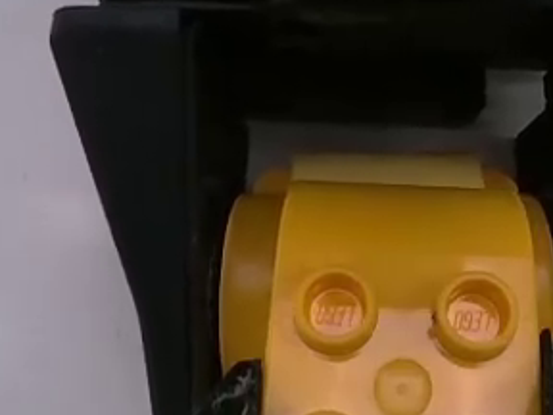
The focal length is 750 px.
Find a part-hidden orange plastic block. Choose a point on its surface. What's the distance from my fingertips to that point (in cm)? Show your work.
Where the fingertips would meet: pixel (377, 406), depth ≈ 9.5 cm
Part-hidden orange plastic block: pixel (392, 298), depth ≈ 9.1 cm
Ahead = object depth - fingertip depth = 9.1 - 9.5 = -0.4 cm
Right of the fingertips ≈ 0.2 cm
Down from the fingertips ≈ -1.5 cm
Distance = √(ahead² + right² + down²) = √((-0.4)² + 0.2² + (-1.5)²) = 1.6 cm
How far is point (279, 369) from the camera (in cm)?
8.7
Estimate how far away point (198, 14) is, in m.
0.106
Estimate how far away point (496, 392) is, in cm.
8.6
